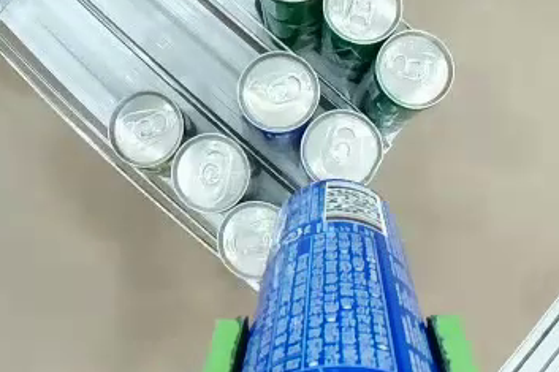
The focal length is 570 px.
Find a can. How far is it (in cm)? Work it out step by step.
Location: (341, 146)
Edges: (301, 142), (382, 148)
Size in pixels = sqrt((382 - 301)**2 + (148 - 142)**2) = 81 px
True size ~ 5.0 cm
Distance from the camera = focal length * true size / size in pixels = 570 * 5.0 / 81 = 35.2 cm
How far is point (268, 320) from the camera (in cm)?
13.1
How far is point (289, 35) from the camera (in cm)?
43.5
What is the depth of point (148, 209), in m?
0.480
